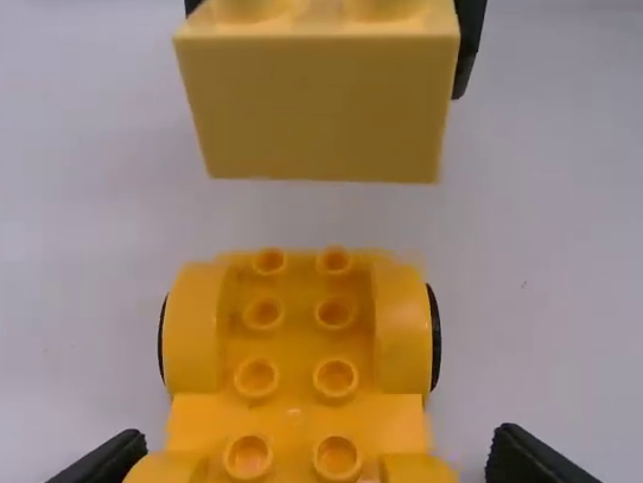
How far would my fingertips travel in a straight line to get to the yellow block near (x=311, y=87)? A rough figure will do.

0.07 meters.

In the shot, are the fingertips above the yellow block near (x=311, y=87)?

No.

